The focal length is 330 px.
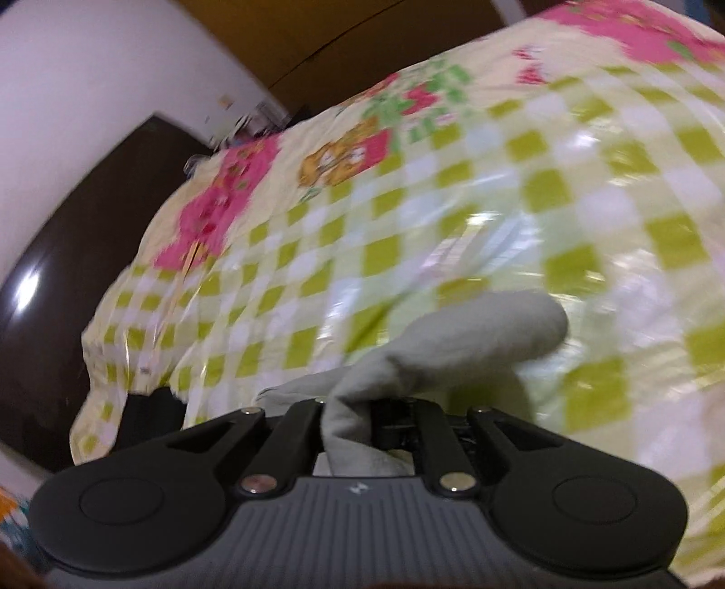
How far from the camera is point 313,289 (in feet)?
1.543

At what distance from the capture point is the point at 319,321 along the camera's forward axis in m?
0.420

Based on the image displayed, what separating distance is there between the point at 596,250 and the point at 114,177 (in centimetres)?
154.7

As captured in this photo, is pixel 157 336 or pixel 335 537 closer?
pixel 335 537

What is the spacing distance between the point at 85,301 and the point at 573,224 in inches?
49.99

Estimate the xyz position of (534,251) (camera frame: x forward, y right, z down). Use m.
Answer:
(0.289, 0.168, -0.050)

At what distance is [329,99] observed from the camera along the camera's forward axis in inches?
80.97

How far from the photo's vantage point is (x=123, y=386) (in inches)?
27.49

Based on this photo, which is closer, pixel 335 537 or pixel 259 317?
pixel 335 537

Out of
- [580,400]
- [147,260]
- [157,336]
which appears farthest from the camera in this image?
[147,260]

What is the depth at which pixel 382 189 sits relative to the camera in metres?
0.521

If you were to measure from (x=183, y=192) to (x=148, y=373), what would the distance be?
0.715 metres

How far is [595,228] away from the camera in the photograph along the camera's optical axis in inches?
9.96

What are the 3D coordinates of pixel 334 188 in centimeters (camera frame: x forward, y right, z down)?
(63.1, -4.6, -22.5)

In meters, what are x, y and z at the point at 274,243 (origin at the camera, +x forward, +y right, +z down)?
(0.657, -0.168, -0.123)

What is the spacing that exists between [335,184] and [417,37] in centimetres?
173.9

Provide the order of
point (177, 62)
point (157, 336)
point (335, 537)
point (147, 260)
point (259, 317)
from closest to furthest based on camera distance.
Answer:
point (335, 537)
point (259, 317)
point (157, 336)
point (147, 260)
point (177, 62)

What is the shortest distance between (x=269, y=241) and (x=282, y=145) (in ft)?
2.234

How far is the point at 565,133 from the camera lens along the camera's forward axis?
326 mm

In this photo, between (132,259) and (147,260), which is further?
(132,259)

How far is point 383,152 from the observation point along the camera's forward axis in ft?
1.974

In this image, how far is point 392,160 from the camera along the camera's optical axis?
558mm

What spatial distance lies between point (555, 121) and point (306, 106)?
6.195 feet
